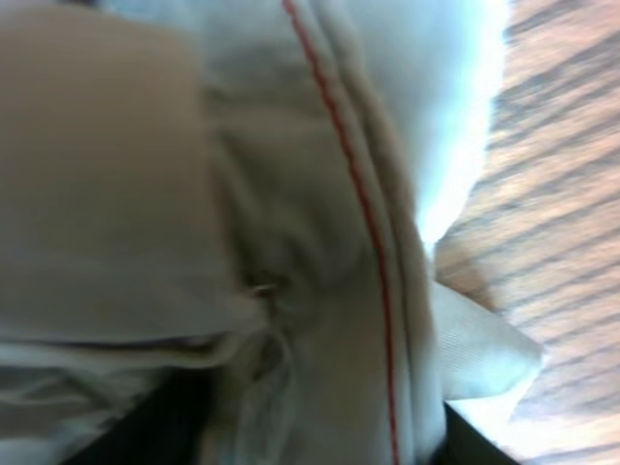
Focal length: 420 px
Prompt: What's the camera's distance to the point at (177, 83)? Say it as you would aloud.
Response: Seven centimetres

Prompt: Give the 3D distance separating the point at (209, 244) and the point at (231, 354). Say it as you would aloud.
Response: Two centimetres

Prompt: From this vantage point, how far off is the point at (331, 439)? Say it as you would aloud.
Response: Seven centimetres

Prompt: Distance of the point at (393, 36) from the lens? Say it as you would aloud.
Response: Seven centimetres

Prompt: Along the viewing direction, how far away is the point at (209, 244)? Say it as you would aloud.
Response: Eight centimetres

Prompt: Distance from the point at (177, 83) to the point at (169, 354)? Say it as you would aloud.
Response: Five centimetres

Prompt: Next, the distance between the point at (393, 36) and the point at (331, 439). Say it as you would aloud.
Response: Seven centimetres

